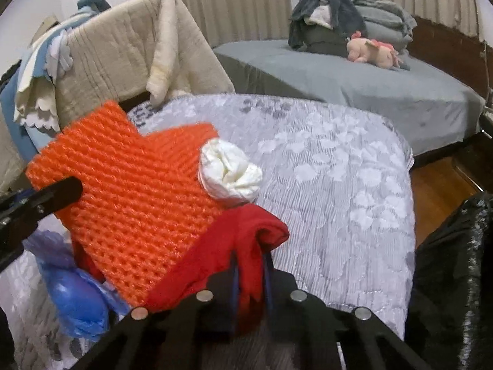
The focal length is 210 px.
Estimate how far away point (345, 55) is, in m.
0.90
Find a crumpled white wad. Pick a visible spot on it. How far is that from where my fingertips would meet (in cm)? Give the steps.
Where the fingertips would meet: at (252, 262), depth ≈ 12.9 cm
Crumpled white wad: at (228, 174), depth ≈ 15.3 cm
Forward = object depth − fingertip depth = 15.3 − 12.9 = 2.4 cm
Right of the fingertips ≈ -1.7 cm
Down from the fingertips ≈ -5.9 cm
Total distance = √(forward² + right² + down²) = √(2.4² + (-1.7)² + (-5.9)²) = 6.6 cm
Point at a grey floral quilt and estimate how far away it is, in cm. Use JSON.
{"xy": [335, 186], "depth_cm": 18.3}
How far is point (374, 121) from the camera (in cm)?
25.4
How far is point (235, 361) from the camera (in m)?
0.10
